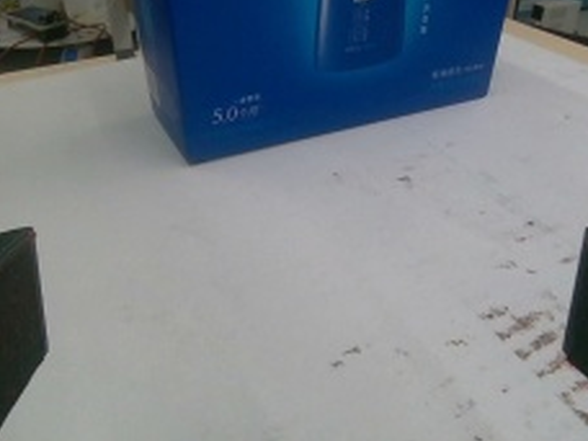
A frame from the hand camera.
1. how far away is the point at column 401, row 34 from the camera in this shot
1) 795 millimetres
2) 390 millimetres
2) 390 millimetres
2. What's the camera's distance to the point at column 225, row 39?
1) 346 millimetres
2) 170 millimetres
1) 346 millimetres
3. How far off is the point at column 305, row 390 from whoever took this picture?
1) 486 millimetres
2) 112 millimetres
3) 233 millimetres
3) 233 millimetres
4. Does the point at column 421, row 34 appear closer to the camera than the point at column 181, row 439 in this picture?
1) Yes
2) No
2) No
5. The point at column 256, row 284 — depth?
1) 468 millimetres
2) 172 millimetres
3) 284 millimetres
3) 284 millimetres
